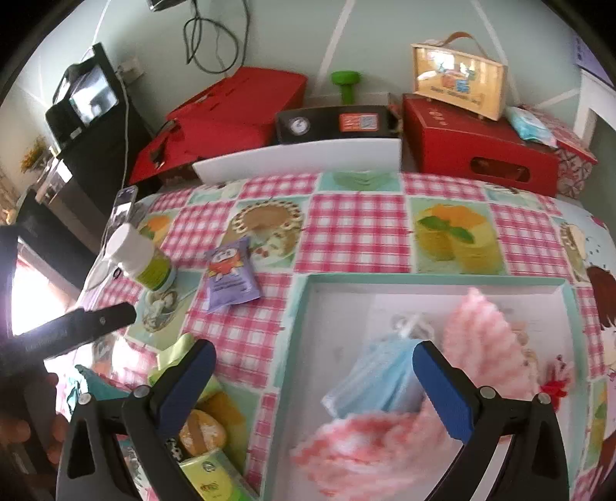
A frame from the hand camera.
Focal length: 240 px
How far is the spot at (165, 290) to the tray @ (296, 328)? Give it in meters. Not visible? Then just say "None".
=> Somewhere around 0.211 metres.
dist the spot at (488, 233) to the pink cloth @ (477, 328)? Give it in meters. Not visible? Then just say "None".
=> Straight line: 0.133 metres.
